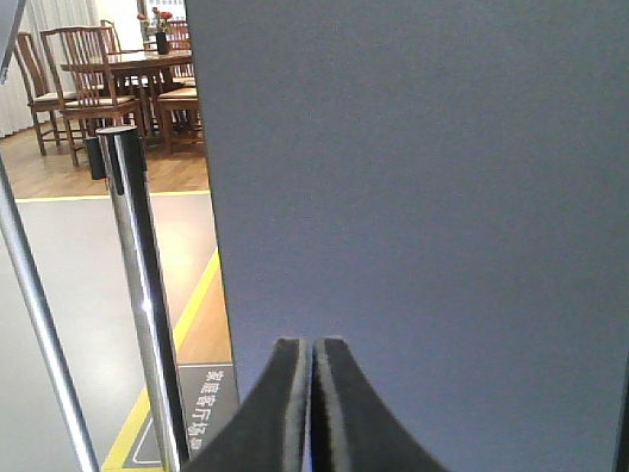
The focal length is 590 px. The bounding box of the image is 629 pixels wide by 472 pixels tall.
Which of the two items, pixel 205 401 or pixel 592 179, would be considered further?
pixel 205 401

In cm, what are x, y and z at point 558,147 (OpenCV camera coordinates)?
(19.2, -7.0, 46.6)

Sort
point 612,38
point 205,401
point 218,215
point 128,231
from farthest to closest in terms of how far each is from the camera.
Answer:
1. point 205,401
2. point 128,231
3. point 218,215
4. point 612,38

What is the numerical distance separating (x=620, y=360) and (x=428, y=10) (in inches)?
13.78

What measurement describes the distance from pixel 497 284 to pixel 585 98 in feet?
0.551

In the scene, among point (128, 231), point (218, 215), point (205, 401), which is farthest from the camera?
point (205, 401)

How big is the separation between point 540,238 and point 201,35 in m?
0.327

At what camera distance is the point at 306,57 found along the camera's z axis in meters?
0.470

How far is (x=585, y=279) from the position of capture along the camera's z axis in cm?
50.7

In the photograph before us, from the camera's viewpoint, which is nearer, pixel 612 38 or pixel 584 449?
pixel 612 38

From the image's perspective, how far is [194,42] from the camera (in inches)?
19.03

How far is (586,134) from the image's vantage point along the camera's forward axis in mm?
461

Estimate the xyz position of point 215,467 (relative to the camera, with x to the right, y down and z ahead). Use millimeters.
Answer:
(-12, 28, 72)

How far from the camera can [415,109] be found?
471mm

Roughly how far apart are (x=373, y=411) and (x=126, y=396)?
1737mm

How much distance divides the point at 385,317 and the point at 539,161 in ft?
0.627

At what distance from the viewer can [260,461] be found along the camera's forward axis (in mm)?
73

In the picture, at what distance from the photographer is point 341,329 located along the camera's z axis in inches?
21.96

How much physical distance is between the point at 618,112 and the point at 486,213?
0.406 ft

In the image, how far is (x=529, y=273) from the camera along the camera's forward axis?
0.510 m

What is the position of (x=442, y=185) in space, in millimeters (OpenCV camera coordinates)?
(107, -42, 489)

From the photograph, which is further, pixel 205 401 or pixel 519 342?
pixel 205 401

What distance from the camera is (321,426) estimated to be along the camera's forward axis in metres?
0.094
